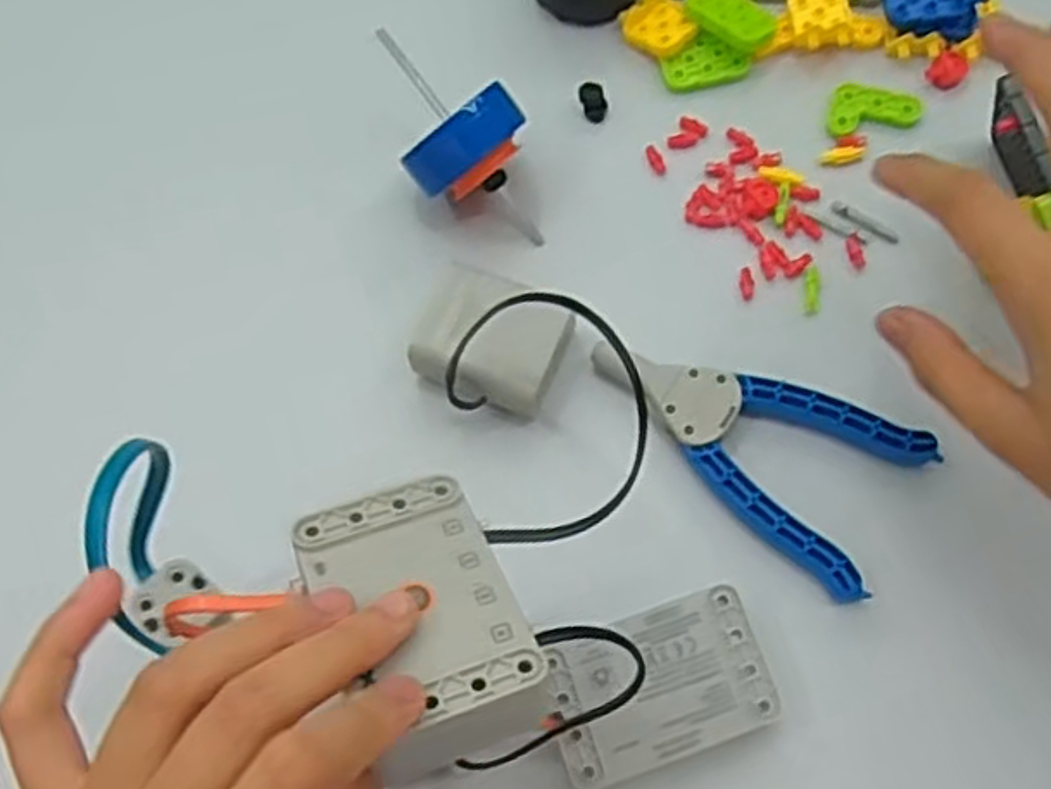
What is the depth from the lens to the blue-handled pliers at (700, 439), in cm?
39.6
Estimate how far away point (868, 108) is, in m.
0.44
